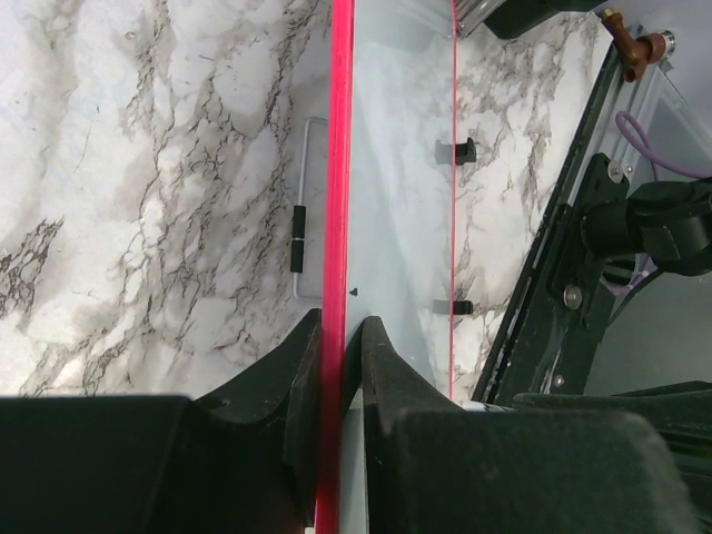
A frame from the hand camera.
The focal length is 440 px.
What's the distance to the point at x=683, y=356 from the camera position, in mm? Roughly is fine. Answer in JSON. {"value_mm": 610}
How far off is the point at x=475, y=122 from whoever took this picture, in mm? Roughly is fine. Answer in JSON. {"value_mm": 456}
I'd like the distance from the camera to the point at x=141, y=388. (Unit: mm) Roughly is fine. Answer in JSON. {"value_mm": 302}
